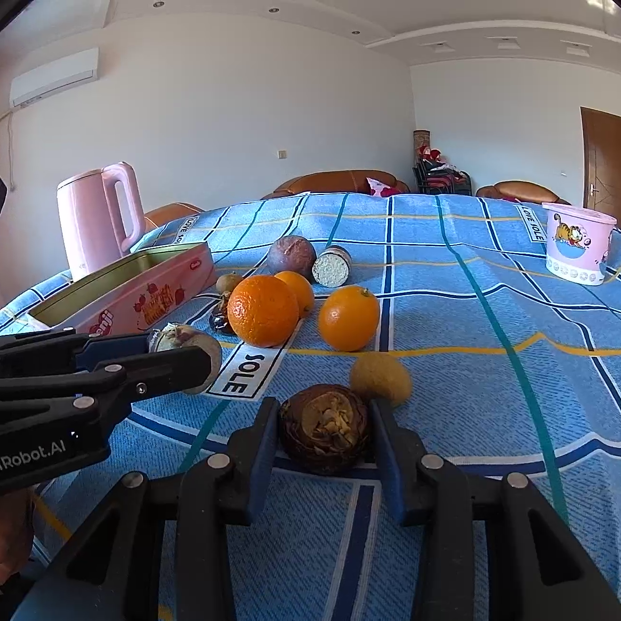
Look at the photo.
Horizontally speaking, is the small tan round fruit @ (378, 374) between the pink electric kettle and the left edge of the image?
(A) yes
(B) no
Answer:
B
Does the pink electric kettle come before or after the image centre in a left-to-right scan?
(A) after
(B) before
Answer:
B
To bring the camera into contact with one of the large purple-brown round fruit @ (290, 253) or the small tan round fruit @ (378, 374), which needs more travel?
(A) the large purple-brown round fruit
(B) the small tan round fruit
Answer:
A
